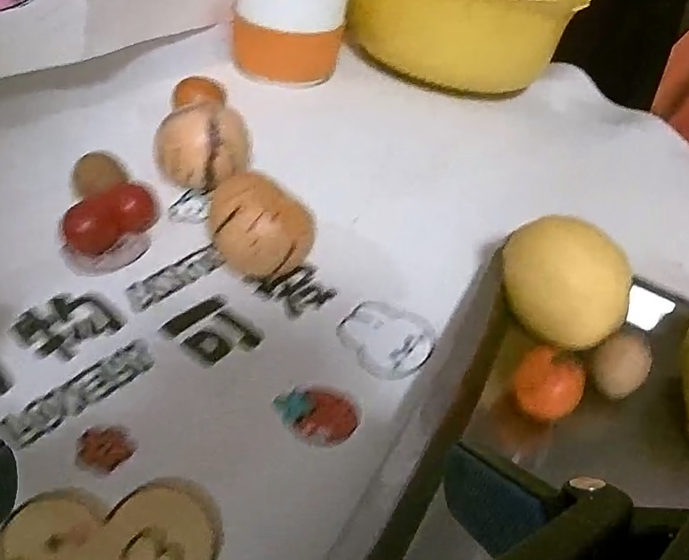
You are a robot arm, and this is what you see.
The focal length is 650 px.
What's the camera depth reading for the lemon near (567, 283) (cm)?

It's roughly 27.0 cm from the lens.

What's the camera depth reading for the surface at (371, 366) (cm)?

It's roughly 26.7 cm from the lens.

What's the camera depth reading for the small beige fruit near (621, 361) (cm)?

It's roughly 26.6 cm from the lens.

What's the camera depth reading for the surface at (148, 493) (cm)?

It's roughly 20.1 cm from the lens.

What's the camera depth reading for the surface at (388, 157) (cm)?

It's roughly 40.5 cm from the lens.

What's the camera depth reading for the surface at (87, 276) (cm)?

It's roughly 27.2 cm from the lens.

